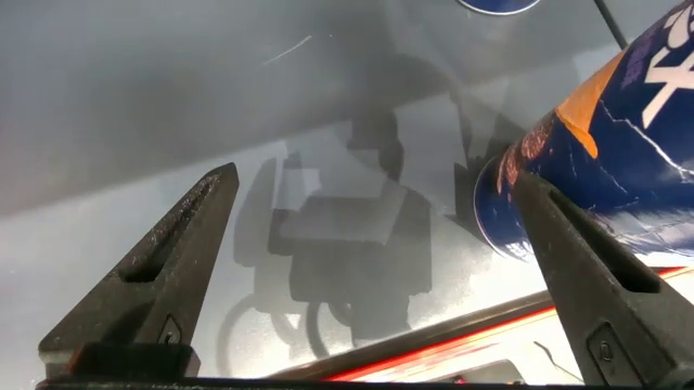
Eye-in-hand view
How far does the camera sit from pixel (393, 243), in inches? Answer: 7.7 inches
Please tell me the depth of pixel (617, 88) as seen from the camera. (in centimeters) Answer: 9.2 centimeters
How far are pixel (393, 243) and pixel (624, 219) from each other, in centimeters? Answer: 11.2 centimeters
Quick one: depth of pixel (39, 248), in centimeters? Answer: 19.6 centimeters
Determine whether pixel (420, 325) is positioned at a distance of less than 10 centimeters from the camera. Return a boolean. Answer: false
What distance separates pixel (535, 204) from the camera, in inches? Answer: 4.5 inches
